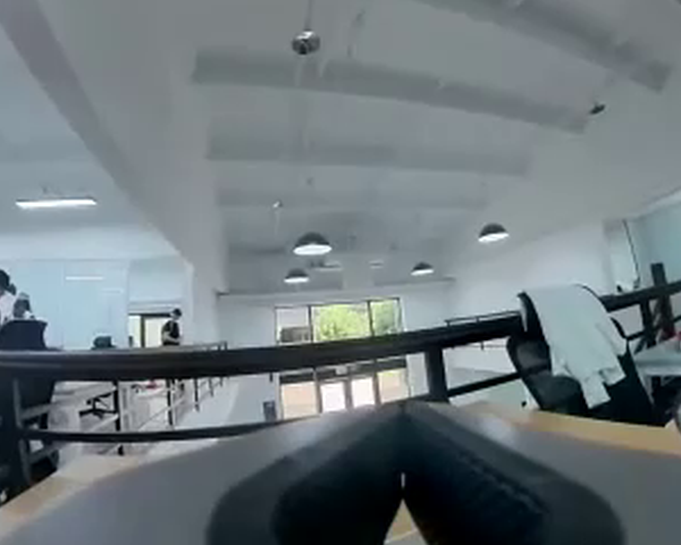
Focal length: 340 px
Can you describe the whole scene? This is a bright indoor space with a high white ceiling, hanging dome lamps and large windows at the far end with greenery outside. A dark railing crosses the view, with a chair on the right and people on the left. Dark gripper parts fill the bottom of the picture.
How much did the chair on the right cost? The photo can't show that.
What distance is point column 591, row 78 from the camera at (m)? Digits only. 3.11
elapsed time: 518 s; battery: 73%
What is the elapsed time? 518 s
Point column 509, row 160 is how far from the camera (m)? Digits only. 5.10
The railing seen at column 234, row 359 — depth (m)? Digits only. 0.99
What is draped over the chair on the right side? A white cloth or garment.
